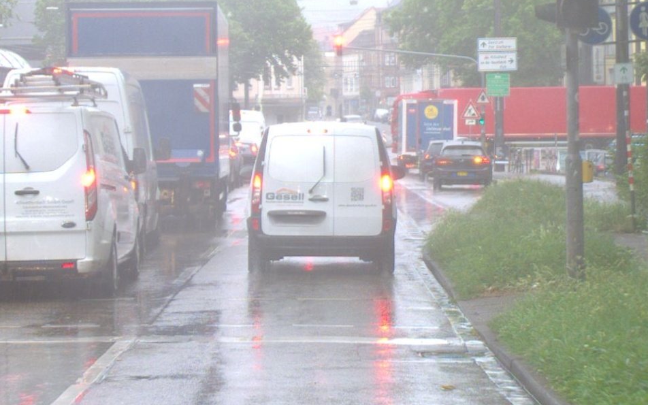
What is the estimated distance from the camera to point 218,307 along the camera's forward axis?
129ft

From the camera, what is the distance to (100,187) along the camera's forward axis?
22.9 metres

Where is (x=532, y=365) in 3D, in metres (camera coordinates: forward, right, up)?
(16.42, 1.47, -1.14)

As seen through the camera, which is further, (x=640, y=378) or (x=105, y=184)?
(x=105, y=184)

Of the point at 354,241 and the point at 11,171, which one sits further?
the point at 354,241

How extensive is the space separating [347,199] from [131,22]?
13.2 meters

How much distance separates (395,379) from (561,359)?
11162mm

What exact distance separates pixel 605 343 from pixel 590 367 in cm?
58

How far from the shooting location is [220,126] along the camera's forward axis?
1546 inches

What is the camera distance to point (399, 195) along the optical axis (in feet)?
88.3

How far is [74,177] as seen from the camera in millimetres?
22878

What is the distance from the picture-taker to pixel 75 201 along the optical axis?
74.9 feet

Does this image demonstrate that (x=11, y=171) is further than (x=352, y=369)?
No

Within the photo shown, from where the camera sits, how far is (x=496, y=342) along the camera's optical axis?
1933 cm

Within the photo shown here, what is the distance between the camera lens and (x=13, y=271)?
75.2ft

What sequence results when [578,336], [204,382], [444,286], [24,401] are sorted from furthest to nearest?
[204,382]
[444,286]
[24,401]
[578,336]

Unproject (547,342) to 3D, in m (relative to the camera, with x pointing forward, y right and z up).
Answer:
(17.23, 1.65, -1.02)

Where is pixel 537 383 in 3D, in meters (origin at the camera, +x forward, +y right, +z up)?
(15.77, 1.44, -1.21)

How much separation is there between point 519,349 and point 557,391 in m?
2.97

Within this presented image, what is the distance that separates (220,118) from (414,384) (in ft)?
43.0

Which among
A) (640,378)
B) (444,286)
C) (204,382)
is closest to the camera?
(640,378)

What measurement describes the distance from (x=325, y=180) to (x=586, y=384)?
1256cm

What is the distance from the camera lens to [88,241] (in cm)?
2287
